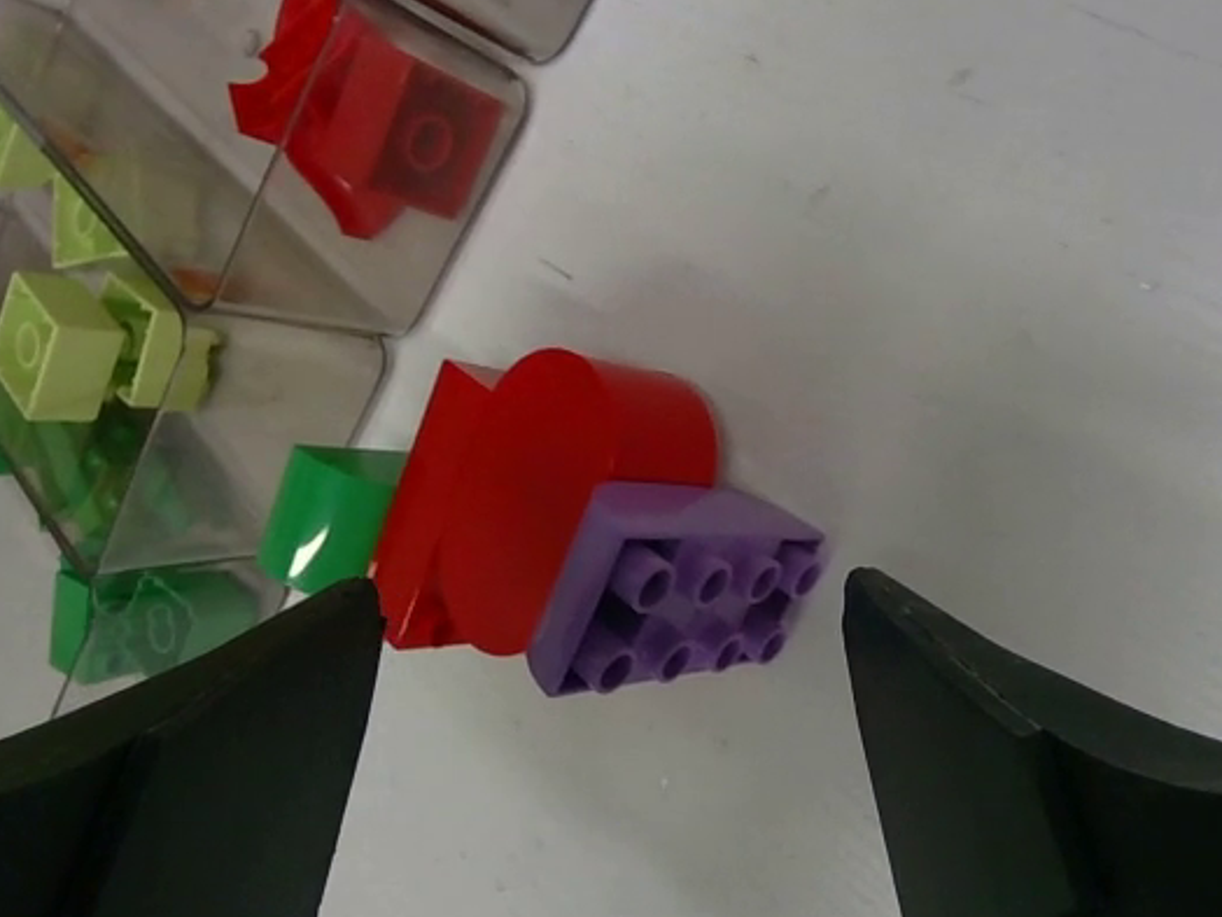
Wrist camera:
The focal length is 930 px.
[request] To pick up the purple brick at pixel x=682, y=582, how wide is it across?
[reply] around 0.035 m
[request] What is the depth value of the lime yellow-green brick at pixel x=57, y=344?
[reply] around 0.256 m
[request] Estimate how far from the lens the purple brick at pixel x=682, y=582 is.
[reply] around 0.160 m
